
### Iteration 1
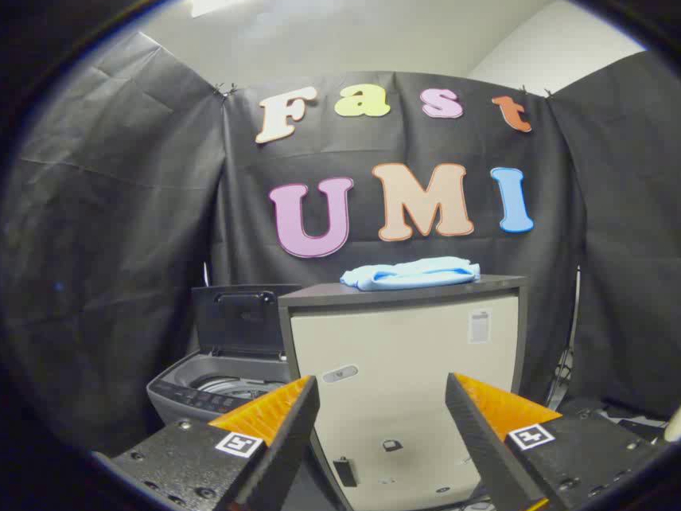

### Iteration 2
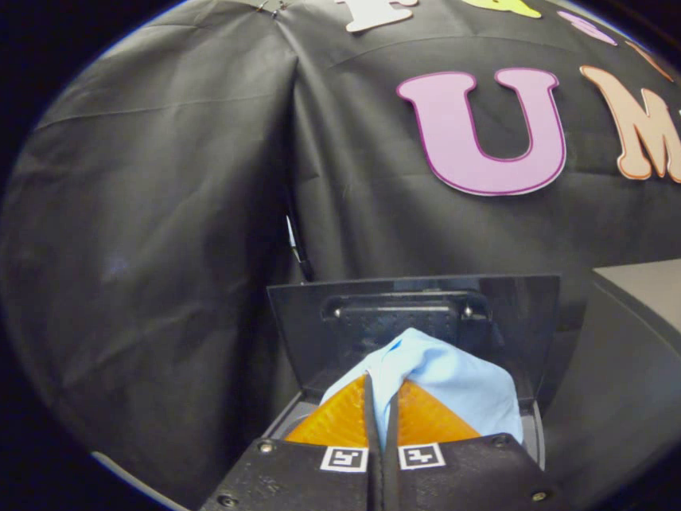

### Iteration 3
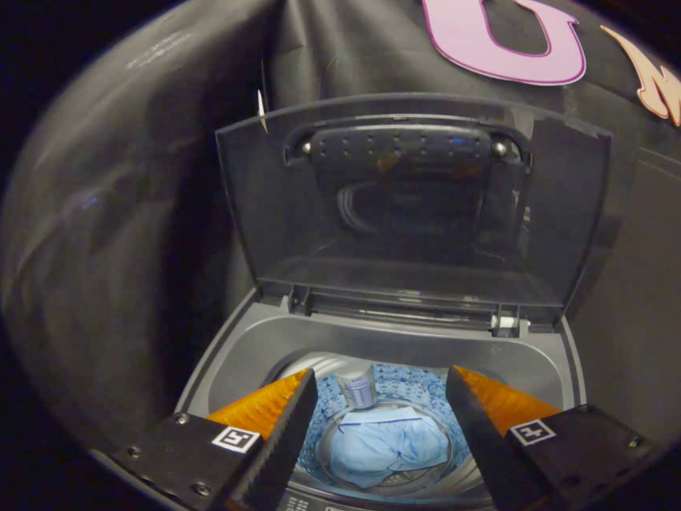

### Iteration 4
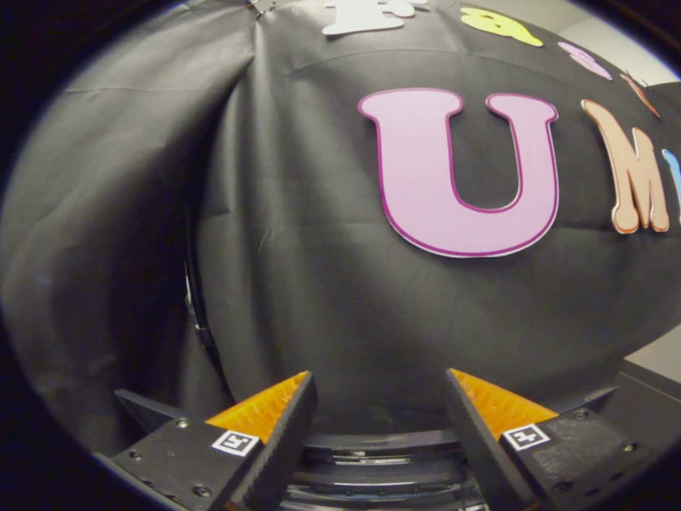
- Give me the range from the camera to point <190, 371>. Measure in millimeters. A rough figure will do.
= 294
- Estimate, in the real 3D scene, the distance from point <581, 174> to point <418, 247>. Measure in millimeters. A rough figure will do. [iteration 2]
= 372
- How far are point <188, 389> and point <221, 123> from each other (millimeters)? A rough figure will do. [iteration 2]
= 493
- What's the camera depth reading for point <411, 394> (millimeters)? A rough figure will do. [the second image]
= 103
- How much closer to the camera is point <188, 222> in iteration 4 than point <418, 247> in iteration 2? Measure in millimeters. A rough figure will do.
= 158
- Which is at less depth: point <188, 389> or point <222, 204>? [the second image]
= point <188, 389>
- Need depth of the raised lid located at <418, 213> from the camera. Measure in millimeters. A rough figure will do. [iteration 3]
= 196
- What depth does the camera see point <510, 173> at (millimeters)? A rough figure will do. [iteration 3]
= 148
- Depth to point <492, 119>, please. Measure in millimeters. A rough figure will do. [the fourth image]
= 295
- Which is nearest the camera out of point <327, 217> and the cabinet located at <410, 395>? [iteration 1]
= cabinet located at <410, 395>
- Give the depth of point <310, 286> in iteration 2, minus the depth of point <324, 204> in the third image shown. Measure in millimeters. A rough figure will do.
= 82
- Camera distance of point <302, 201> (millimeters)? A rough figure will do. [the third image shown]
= 221
